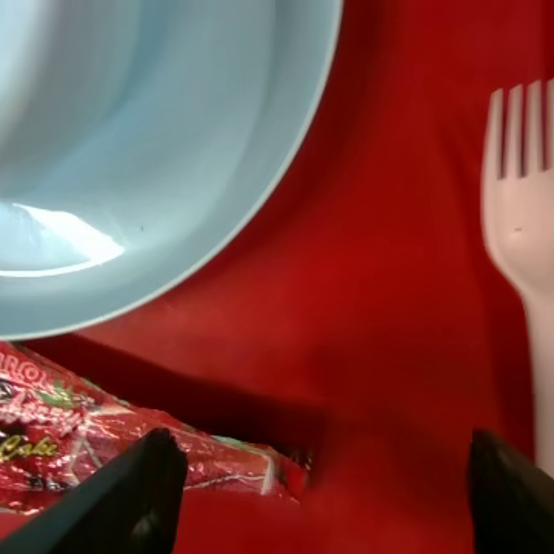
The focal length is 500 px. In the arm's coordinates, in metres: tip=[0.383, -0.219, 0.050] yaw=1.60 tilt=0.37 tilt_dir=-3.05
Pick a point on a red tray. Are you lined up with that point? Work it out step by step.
Red tray: at (336, 343)
Spot straight below the gripper: (326, 376)
Error right in the image ≈ 0.002 m
Error up in the image ≈ 0.010 m
Image right, in the arm's axes = (cos(yaw), sin(yaw)) = (cos(1.60), sin(1.60)) = (-0.029, 1.000)
Image up, in the arm's axes = (-sin(yaw), cos(yaw)) = (-1.000, -0.029)
Move = error right × image right + error up × image up = 0.002 × (-0.029, 1.000) + 0.010 × (-1.000, -0.029) = (-0.010, 0.002) m
New position = tip + move = (0.383, -0.219) + (-0.010, 0.002) = (0.373, -0.217) m
Length of the move = √((-0.010)² + 0.002²) = 0.010 m
Lined up (within 0.02 m)? 0.010 < 0.02, so yes
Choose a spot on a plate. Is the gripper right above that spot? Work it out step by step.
Plate: at (25, 263)
Spot straight below the gripper: (326, 376)
Error right in the image ≈ -0.086 m
Error up in the image ≈ 0.034 m
Image right, in the arm's axes = (cos(yaw), sin(yaw)) = (cos(1.60), sin(1.60)) = (-0.029, 1.000)
Image up, in the arm's axes = (-sin(yaw), cos(yaw)) = (-1.000, -0.029)
Move = error right × image right + error up × image up = -0.086 × (-0.029, 1.000) + 0.034 × (-1.000, -0.029) = (-0.032, -0.087) m
New position = tip + move = (0.383, -0.219) + (-0.032, -0.087) = (0.351, -0.306) m
Length of the move = √((-0.032)² + (-0.087)²) = 0.093 m
Lined up (within 0.02 m)? 0.093 ≥ 0.02, so no
